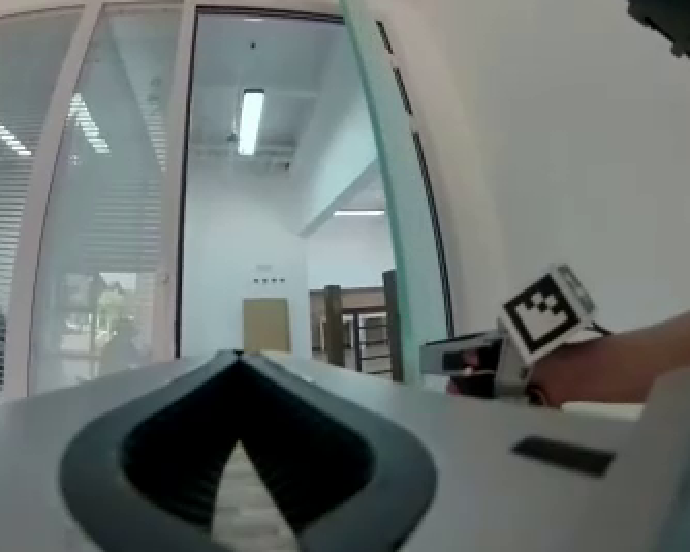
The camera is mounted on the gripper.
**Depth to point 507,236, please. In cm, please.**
I'd estimate 122.2 cm.

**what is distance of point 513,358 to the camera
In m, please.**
Roughly 0.294 m from the viewpoint.

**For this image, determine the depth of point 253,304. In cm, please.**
It's about 445.7 cm away.

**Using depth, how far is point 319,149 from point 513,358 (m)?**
Roughly 3.763 m.

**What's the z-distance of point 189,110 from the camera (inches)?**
Its depth is about 34.5 in.

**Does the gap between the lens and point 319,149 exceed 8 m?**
No.

